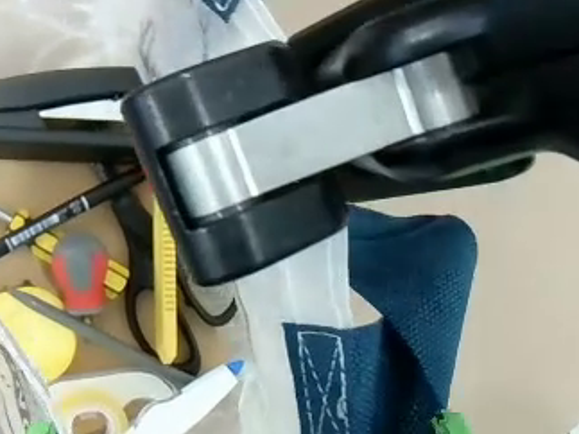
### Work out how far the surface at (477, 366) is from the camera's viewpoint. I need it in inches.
20.1 in

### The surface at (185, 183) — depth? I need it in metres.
0.082 m

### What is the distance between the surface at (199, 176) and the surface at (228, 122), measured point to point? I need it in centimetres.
0.8 cm

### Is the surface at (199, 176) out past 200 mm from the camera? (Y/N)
N

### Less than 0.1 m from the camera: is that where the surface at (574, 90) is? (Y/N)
Y

